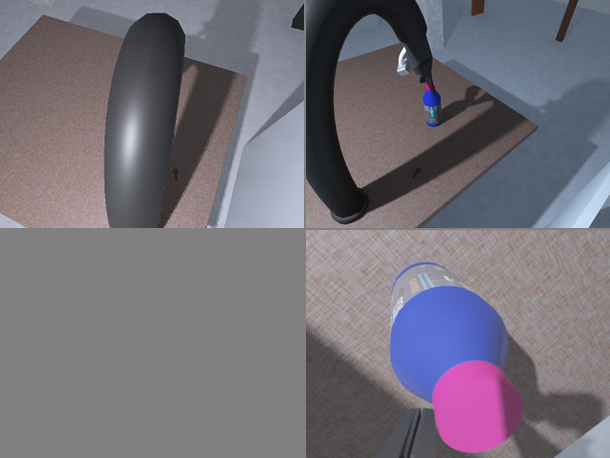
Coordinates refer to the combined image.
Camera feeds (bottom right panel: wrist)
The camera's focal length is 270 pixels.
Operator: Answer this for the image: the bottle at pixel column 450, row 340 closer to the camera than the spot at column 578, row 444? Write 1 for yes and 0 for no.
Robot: 1
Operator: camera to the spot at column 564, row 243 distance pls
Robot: roughly 251 millimetres
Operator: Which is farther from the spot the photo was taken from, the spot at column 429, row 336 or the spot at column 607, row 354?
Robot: the spot at column 607, row 354
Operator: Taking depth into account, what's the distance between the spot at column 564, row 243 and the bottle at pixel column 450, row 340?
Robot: roughly 200 millimetres
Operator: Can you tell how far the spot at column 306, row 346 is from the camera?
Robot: roughly 237 millimetres
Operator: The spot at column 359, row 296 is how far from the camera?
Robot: roughly 230 millimetres
